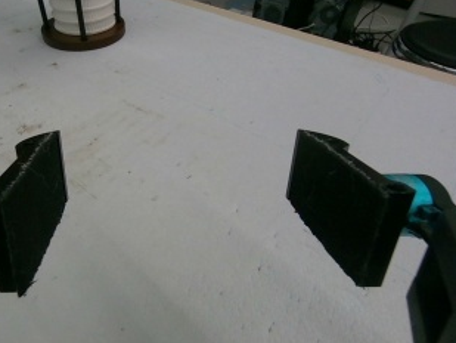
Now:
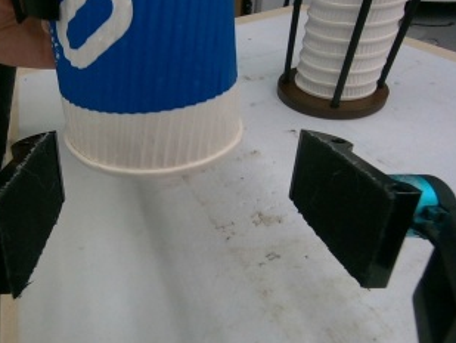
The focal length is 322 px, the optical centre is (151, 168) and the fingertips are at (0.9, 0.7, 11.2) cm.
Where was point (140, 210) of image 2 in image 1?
out of view
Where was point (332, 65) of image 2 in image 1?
[71, 5]
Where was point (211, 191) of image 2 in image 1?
out of view
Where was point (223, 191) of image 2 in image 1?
out of view
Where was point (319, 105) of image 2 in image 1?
[73, 41]
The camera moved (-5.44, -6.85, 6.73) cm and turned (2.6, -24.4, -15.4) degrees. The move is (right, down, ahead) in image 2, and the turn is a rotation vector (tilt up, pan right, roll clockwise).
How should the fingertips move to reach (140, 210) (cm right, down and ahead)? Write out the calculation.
In image 1: out of view, so can't triangulate
Estimated depth ≈ 25.0 cm
Right of the camera = (x - centre x) × depth / focal length = (140 - 151) × 25.0 / 322 = -0.9 cm
Down from the camera = (y - centre y) × depth / focal length = (210 - 168) × 25.0 / 322 = 3.3 cm
Offset = (right, down, depth) - fingertips = (-0.9, 3.3, 25.0) - (0.9, 0.7, 11.2) = (-1.8, 2.6, 13.8) cm
Would the fingertips close on that exact spot? no
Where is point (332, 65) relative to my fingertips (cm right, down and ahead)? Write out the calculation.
In image 1: (71, 5)
Lens distortion: small
Without the rotation = (71, 5) rotated by (-2.6, 24.4, 15.4) degrees = (253, 24)
Disparity in x = 253 - 332 = -79 px
Pixels from centre = 253 - 151 = 102 px
Depth = (focal length × move right - pixels from centre × move ahead) / disparity = (322 × (-5.44) - 102 × 6.73) / (-79) = (-1751.68 - 686.46) / (-79) = -2438.14 / (-79) = 30.9 cm
Right of the camera = (x - centre x) × depth / focal length = (332 - 151) × 30.9 / 322 = 17.4 cm
Down from the camera = (y - centre y) × depth / focal length = (65 - 168) × 30.9 / 322 = -9.9 cm
Offset = (right, down, depth) - fingertips = (17.4, -9.9, 30.9) - (0.9, 0.7, 11.2) = (16.5, -10.6, 19.7) cm
Would the fingertips close on that exact spot? no
